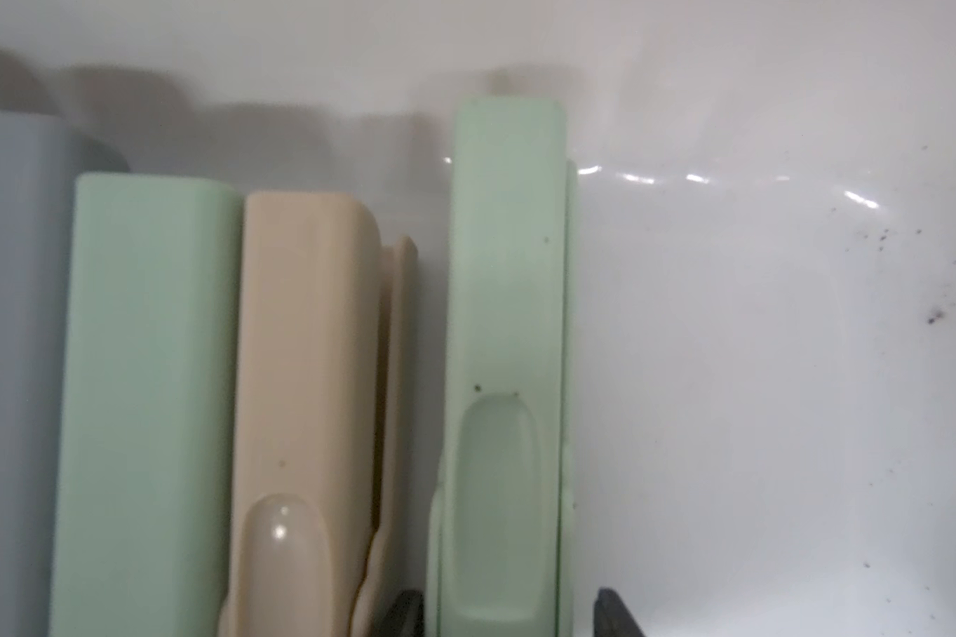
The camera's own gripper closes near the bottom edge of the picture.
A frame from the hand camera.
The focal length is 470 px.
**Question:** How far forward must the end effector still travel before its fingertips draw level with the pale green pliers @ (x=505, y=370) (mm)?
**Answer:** 6 mm

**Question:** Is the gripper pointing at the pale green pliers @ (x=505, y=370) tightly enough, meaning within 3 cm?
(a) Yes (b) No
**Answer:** (b) No

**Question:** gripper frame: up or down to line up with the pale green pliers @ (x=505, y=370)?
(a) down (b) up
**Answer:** (b) up

